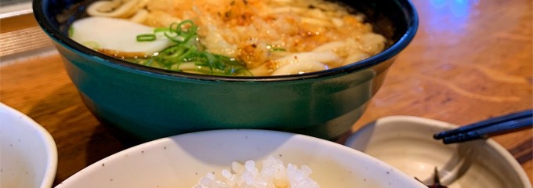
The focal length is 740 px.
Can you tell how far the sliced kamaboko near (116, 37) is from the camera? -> It's about 0.366 m away.
